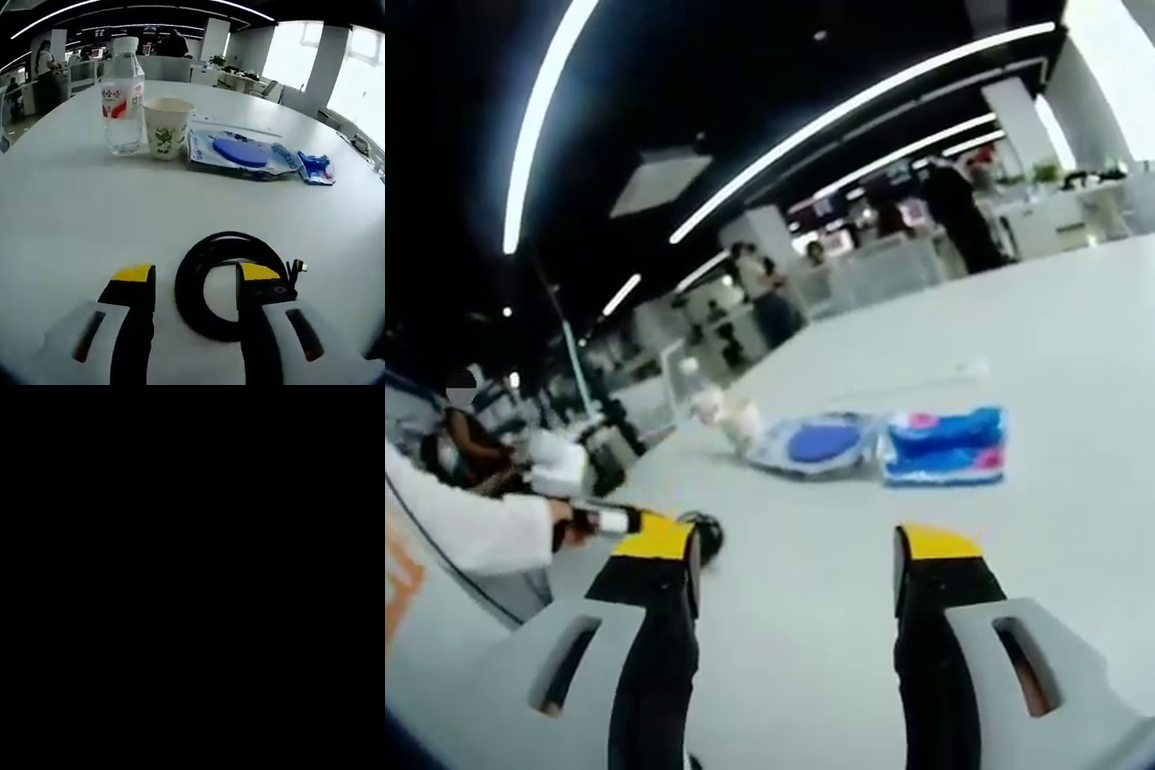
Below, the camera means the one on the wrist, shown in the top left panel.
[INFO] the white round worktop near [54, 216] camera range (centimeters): 14.7
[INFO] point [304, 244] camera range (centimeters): 17.7
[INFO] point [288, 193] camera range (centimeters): 24.2
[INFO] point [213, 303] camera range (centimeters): 11.9
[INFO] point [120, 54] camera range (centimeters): 14.2
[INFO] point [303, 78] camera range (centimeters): 216.6
